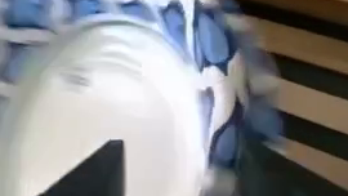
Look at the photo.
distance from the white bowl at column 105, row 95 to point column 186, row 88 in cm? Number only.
4.5

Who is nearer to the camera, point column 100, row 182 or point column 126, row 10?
point column 100, row 182

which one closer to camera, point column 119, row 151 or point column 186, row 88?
point column 119, row 151

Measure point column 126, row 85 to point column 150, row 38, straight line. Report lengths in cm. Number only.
2.8

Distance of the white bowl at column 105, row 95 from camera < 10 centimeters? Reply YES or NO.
NO

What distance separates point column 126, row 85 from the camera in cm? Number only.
20.3

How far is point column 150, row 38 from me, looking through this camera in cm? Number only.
19.0

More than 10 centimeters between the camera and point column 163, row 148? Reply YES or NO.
YES

